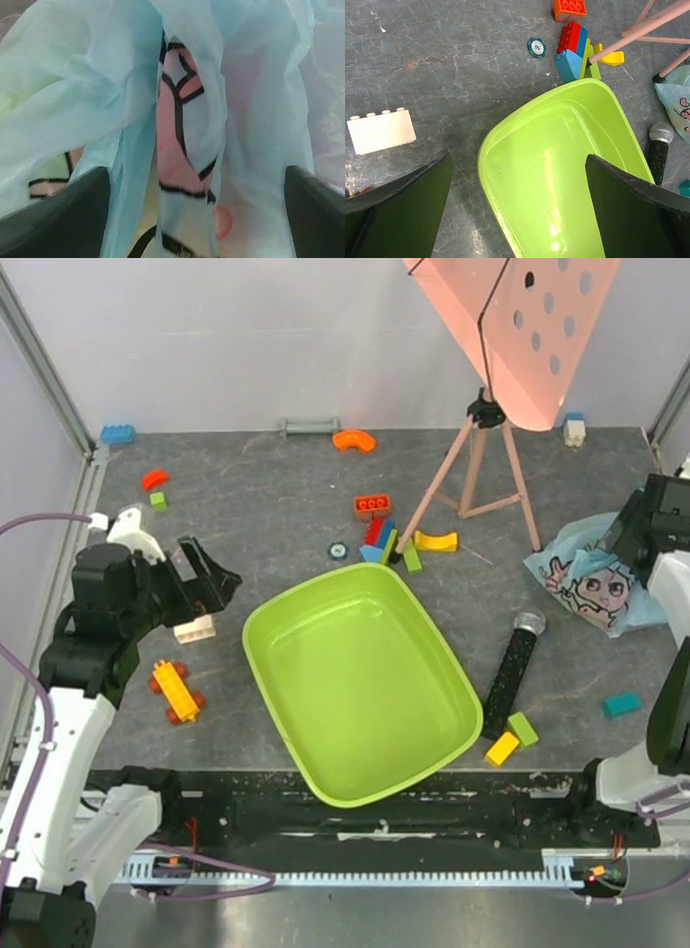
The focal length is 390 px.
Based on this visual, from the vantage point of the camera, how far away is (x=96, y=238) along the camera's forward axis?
0.131 metres

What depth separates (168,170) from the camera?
0.126 metres

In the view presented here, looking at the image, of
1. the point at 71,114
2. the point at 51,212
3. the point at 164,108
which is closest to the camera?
the point at 51,212

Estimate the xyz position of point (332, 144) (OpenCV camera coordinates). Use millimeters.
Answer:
(65, 6, 152)

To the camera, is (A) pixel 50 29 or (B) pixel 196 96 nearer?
(B) pixel 196 96

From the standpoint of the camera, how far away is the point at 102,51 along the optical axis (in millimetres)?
141

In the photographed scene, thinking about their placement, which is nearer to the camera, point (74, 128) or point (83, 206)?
point (83, 206)

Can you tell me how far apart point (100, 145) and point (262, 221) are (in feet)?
0.237

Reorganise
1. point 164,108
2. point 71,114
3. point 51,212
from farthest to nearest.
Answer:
1. point 71,114
2. point 164,108
3. point 51,212

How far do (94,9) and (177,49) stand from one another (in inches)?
1.67

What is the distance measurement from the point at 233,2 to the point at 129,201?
0.082m

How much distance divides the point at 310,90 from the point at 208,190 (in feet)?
0.205

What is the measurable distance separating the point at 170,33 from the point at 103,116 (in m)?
0.039

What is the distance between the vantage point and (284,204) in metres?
0.154

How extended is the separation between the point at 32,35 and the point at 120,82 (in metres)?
0.044

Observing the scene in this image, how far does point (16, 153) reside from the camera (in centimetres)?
14.7

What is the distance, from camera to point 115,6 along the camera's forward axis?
144mm

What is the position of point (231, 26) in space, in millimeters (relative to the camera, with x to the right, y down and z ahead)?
(22, -38, 140)

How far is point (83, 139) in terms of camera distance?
0.140m

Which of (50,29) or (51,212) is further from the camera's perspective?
(50,29)

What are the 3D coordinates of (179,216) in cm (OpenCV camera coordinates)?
(0.3, 2.9, 12.9)

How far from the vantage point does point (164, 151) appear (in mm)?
125

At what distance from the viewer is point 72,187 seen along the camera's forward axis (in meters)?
0.120
